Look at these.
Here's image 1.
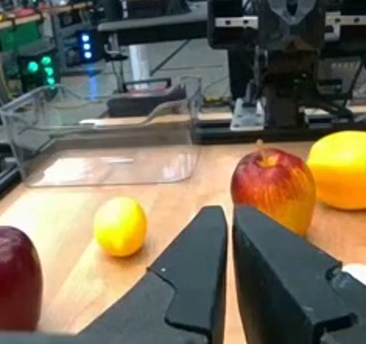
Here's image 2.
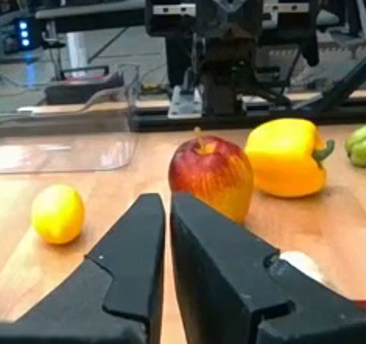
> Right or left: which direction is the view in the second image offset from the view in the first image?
right
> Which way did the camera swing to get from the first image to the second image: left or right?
right
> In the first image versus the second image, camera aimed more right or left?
left
